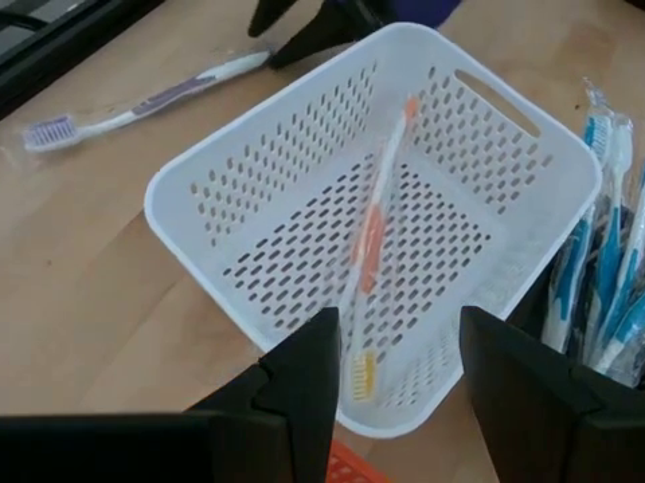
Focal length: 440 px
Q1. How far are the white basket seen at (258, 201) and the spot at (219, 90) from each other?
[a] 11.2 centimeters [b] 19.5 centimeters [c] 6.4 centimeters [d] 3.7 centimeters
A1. [a] 11.2 centimeters

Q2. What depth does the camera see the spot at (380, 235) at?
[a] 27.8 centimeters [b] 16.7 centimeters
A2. [a] 27.8 centimeters

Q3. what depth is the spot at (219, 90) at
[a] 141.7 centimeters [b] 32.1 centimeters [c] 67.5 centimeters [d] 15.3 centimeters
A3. [b] 32.1 centimeters

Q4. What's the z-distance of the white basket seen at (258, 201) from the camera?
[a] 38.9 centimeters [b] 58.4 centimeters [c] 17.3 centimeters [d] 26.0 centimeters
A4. [d] 26.0 centimeters

